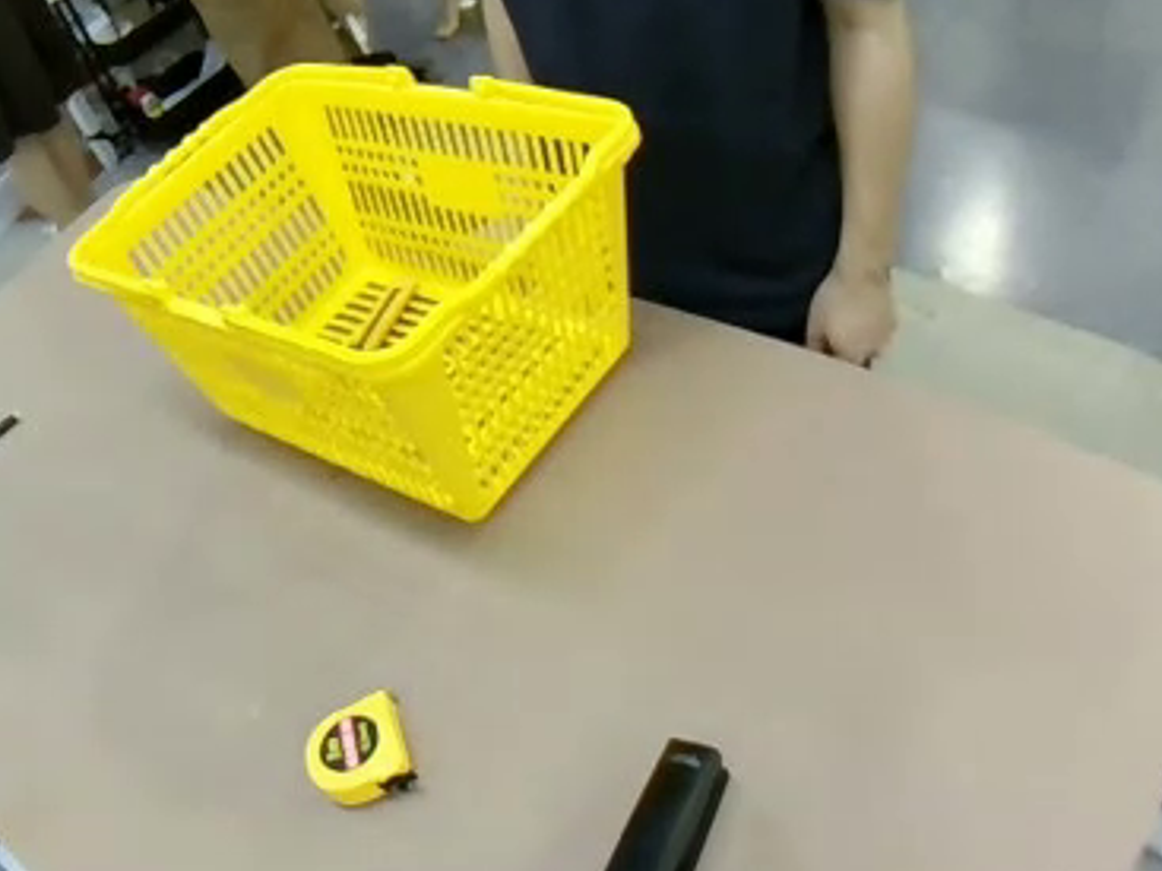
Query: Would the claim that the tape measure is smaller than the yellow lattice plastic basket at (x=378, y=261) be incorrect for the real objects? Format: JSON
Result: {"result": "no"}
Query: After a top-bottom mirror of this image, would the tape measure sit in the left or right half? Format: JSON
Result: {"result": "left"}
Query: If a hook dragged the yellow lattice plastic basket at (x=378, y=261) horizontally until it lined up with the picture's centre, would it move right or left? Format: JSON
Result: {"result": "right"}
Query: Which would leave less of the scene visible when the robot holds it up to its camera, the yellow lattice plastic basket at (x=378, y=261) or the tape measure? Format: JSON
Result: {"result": "the yellow lattice plastic basket"}
